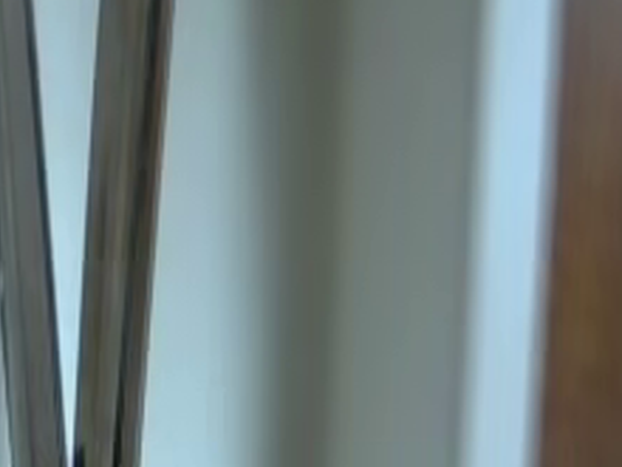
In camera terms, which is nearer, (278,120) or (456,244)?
(456,244)

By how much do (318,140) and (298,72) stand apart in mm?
17

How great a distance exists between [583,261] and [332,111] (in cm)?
8.7

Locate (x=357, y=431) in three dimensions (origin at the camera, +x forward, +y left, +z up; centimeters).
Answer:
(22.8, -1.0, -4.7)

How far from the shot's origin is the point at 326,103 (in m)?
0.230

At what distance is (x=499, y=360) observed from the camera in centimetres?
20.3

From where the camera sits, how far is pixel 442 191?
0.207 metres

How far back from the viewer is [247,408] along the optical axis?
23.7 cm

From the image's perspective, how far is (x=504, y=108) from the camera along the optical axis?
0.198 metres

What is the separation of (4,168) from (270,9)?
7.6 cm

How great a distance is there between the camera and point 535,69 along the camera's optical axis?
200 mm

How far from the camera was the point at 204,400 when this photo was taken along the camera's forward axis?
23.3 cm

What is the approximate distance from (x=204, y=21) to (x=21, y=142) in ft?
0.178

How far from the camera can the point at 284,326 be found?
0.778ft

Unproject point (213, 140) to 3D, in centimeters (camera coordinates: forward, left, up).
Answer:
(22.8, 2.4, 2.3)

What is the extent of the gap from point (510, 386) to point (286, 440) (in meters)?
0.061

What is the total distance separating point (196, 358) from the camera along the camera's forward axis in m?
0.231

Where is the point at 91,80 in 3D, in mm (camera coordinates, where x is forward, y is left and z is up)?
(212, 52, 36)

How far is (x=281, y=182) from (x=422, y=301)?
0.048 metres
